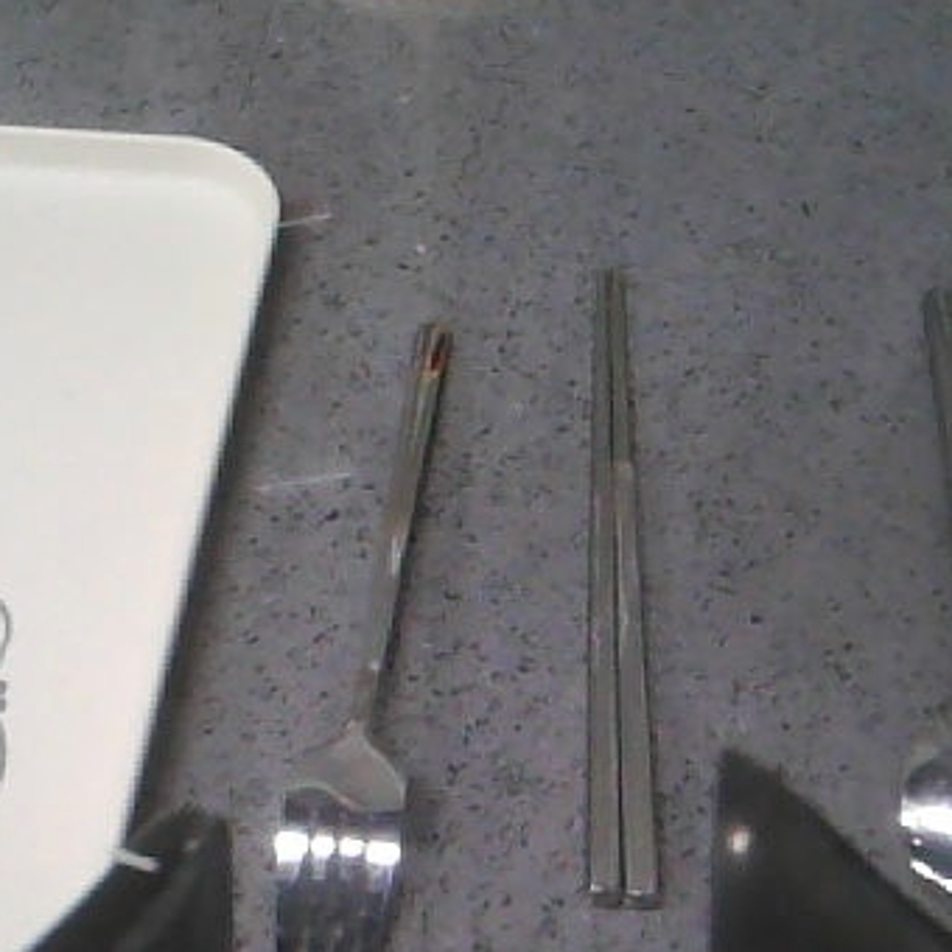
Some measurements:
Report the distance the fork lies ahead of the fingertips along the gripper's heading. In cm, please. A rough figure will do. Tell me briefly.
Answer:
Approx. 14 cm.
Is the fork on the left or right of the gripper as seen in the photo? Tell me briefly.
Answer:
Left, no doubt.
